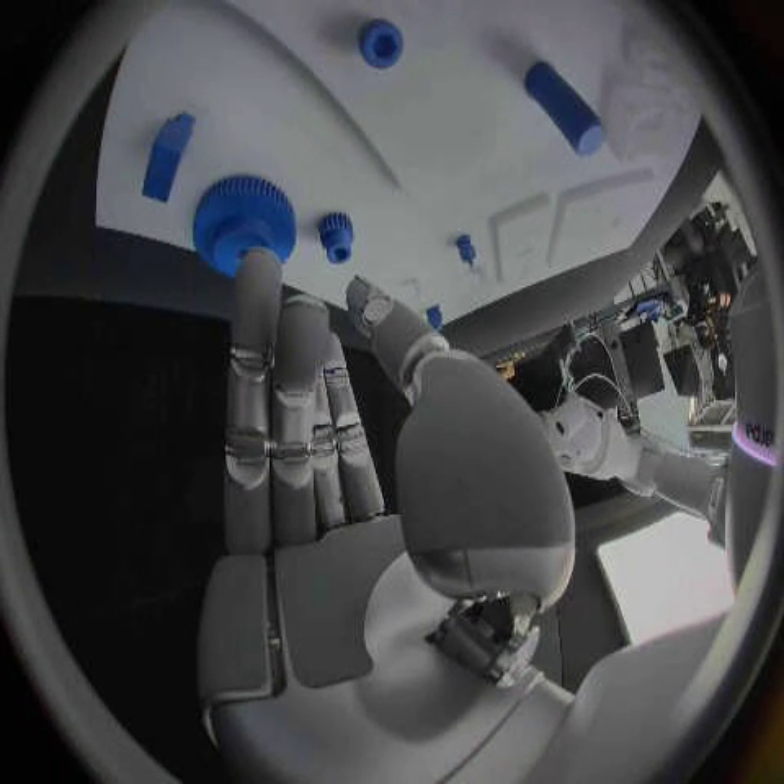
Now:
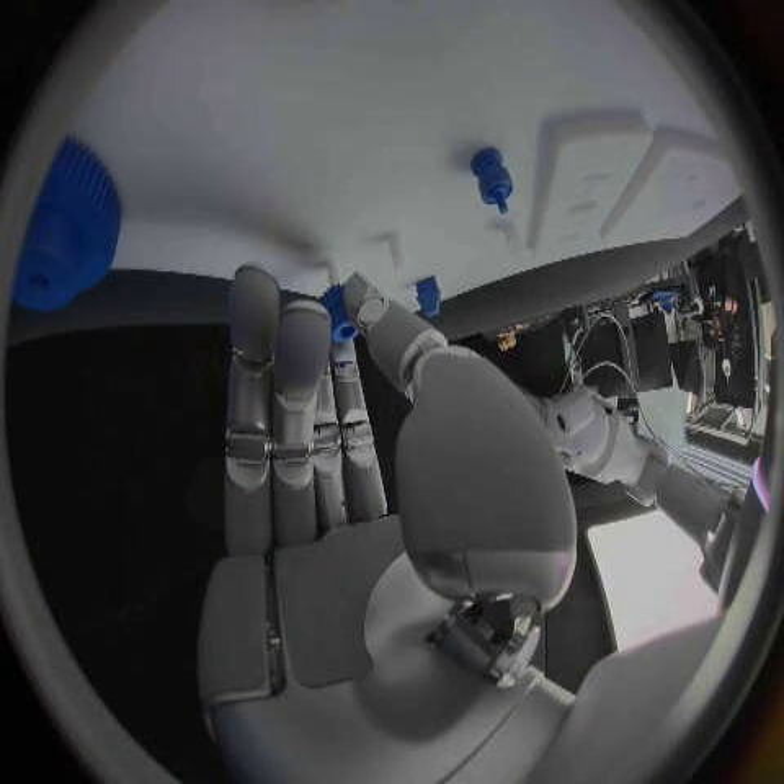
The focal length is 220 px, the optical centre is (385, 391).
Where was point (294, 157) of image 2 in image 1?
[380, 245]
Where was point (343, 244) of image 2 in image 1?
[389, 286]
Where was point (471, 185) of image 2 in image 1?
[456, 253]
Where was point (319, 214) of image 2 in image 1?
[382, 270]
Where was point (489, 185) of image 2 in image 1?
[464, 255]
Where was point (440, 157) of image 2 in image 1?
[441, 244]
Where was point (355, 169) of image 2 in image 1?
[403, 250]
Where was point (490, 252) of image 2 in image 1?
[473, 287]
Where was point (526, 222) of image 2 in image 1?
[492, 267]
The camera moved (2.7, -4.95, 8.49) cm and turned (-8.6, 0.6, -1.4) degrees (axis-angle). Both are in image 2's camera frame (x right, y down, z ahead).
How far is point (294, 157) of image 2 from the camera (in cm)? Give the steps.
Same point in image 1: (380, 245)
Lens distortion: too large to triangulate
Depth by eye ≈ 5.3 cm
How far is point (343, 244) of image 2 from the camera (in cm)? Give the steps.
Same point in image 1: (389, 286)
Lens distortion: too large to triangulate
Depth by eye ≈ 10.8 cm
